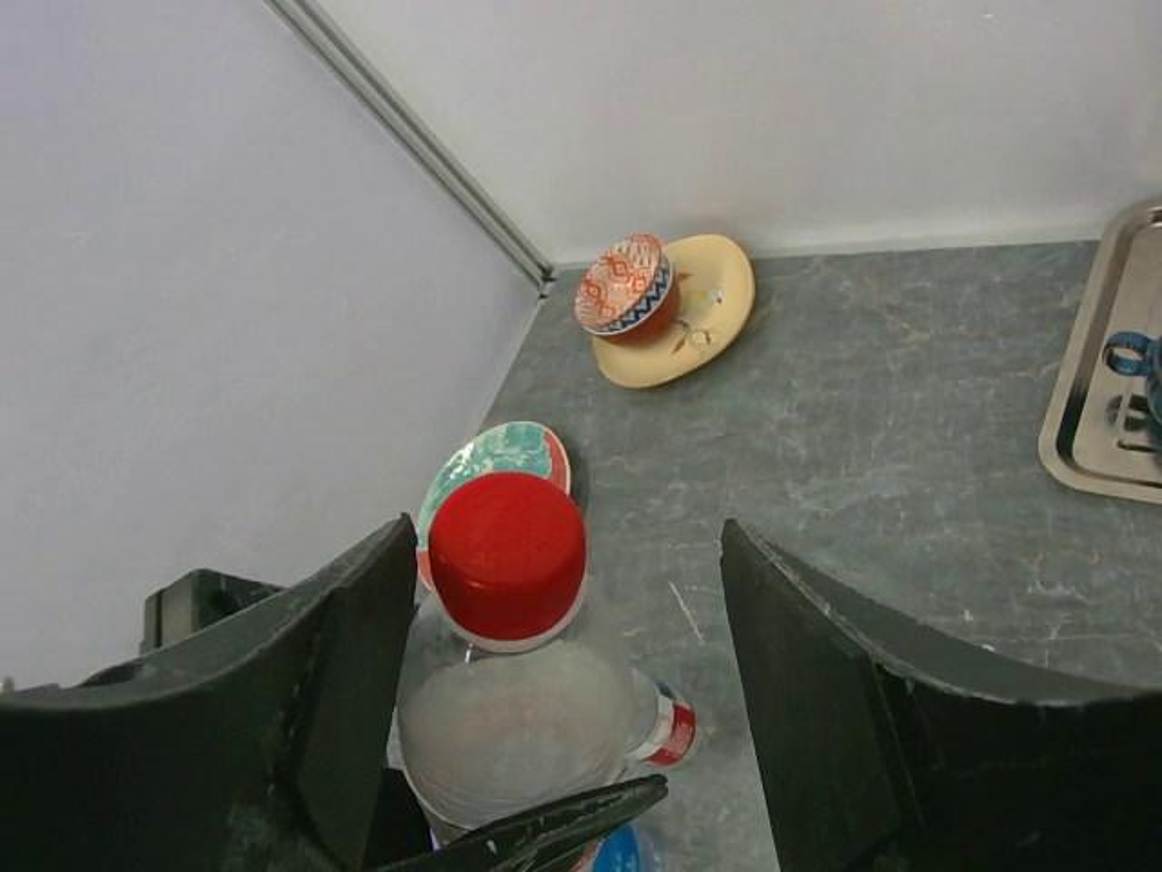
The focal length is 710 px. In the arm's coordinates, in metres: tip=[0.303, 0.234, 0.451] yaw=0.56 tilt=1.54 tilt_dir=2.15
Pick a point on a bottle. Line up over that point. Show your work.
Bottle: pixel (527, 707)
Going straight down, the gripper lands at: (568, 536)
Error right in the image ≈ -0.030 m
Error up in the image ≈ -0.023 m
Image right, in the arm's axes = (cos(yaw), sin(yaw)) = (cos(0.56), sin(0.56)) = (0.847, 0.531)
Image up, in the arm's axes = (-sin(yaw), cos(yaw)) = (-0.531, 0.847)
Move = error right × image right + error up × image up = -0.030 × (0.847, 0.531) + (-0.023) × (-0.531, 0.847) = (-0.013, -0.035) m
Target = tip + move = (0.303, 0.234) + (-0.013, -0.035) = (0.290, 0.199) m
Distance to move = √((-0.013)² + (-0.035)²) = 0.037 m
Lined up before moving (within 0.02 m)? 0.037 ≥ 0.02, so no
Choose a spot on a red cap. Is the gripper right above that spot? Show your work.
Red cap: pixel (505, 536)
Going straight down, the gripper lands at: (568, 536)
Error right in the image ≈ -0.005 m
Error up in the image ≈ -0.005 m
Image right, in the arm's axes = (cos(yaw), sin(yaw)) = (cos(0.56), sin(0.56)) = (0.847, 0.531)
Image up, in the arm's axes = (-sin(yaw), cos(yaw)) = (-0.531, 0.847)
Move = error right × image right + error up × image up = -0.005 × (0.847, 0.531) + (-0.005) × (-0.531, 0.847) = (-0.002, -0.007) m
Target = tip + move = (0.303, 0.234) + (-0.002, -0.007) = (0.301, 0.227) m
Distance to move = √((-0.002)² + (-0.007)²) = 0.007 m
Lined up (within 0.02 m)? 0.007 < 0.02, so yes
